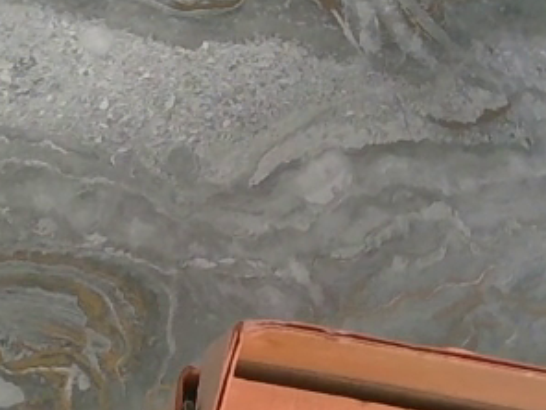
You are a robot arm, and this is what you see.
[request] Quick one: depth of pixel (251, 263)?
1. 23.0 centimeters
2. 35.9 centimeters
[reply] 1. 23.0 centimeters
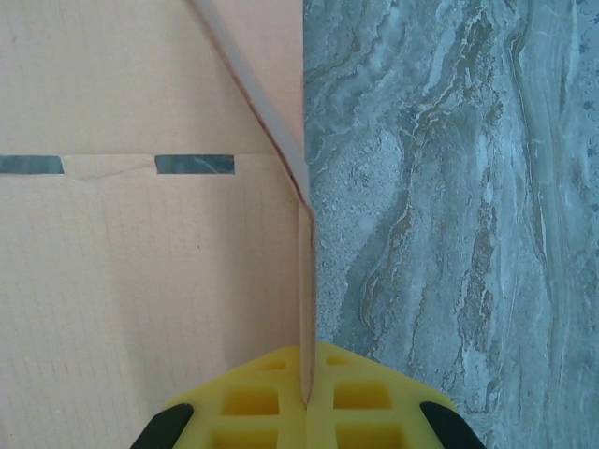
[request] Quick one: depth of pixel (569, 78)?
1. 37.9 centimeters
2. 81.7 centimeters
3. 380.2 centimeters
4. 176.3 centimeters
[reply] 1. 37.9 centimeters
